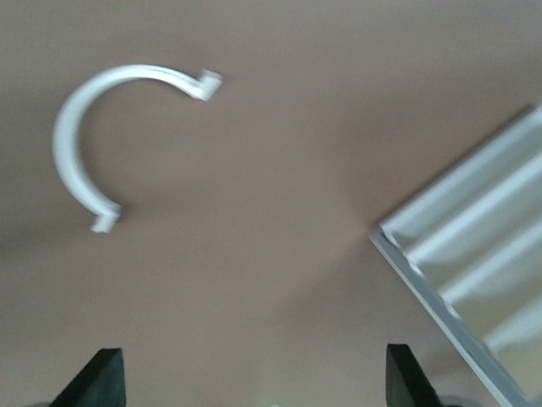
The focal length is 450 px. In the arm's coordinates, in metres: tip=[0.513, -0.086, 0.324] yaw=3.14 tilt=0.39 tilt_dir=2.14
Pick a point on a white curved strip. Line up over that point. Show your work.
White curved strip: pixel (67, 147)
Where the gripper would land: (203, 123)
Gap right in the image ≈ -0.130 m
Gap up in the image ≈ -0.007 m
Image right, in the arm's axes = (cos(yaw), sin(yaw)) = (cos(3.14), sin(3.14)) = (-1.000, 0.002)
Image up, in the arm's axes = (-sin(yaw), cos(yaw)) = (-0.002, -1.000)
Move = gap right × image right + gap up × image up = -0.130 × (-1.000, 0.002) + (-0.007) × (-0.002, -1.000) = (0.130, 0.007) m
Target = tip + move = (0.513, -0.086) + (0.130, 0.007) = (0.643, -0.079) m
Distance to move = √(0.130² + 0.007²) = 0.130 m
Already lined up (within 0.02 m)? 0.130 ≥ 0.02, so no
